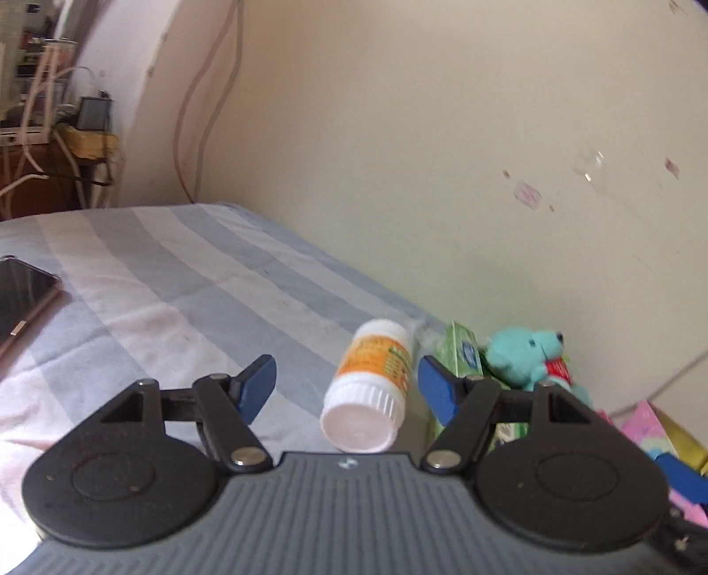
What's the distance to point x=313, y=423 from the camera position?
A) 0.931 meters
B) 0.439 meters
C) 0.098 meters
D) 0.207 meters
D)
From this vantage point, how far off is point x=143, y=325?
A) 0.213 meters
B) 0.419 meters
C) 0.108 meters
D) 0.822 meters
A)
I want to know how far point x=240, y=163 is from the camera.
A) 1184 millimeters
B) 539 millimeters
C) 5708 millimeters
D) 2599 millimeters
B)
